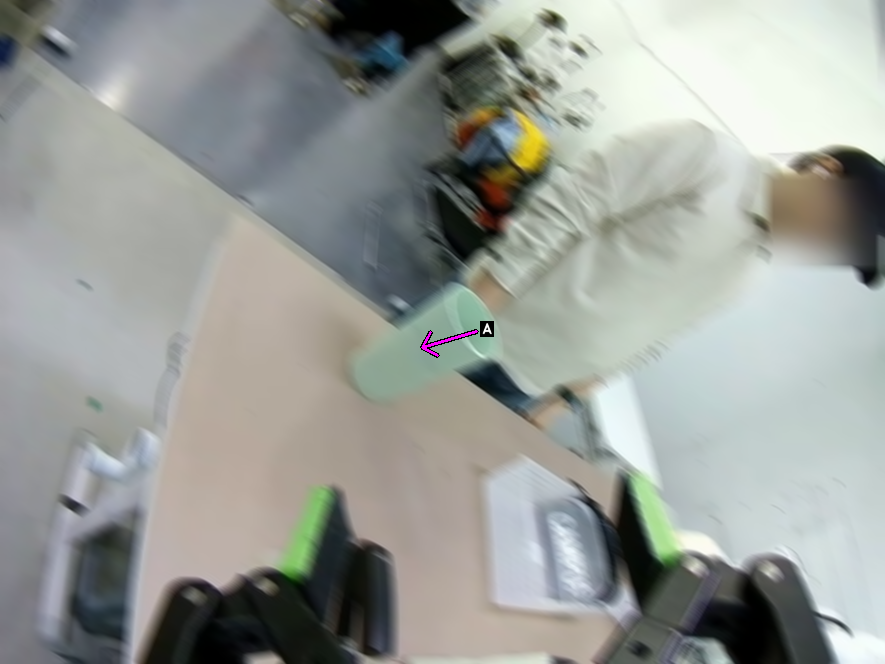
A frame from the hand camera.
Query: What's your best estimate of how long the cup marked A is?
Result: 173 mm
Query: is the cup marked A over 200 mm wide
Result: No
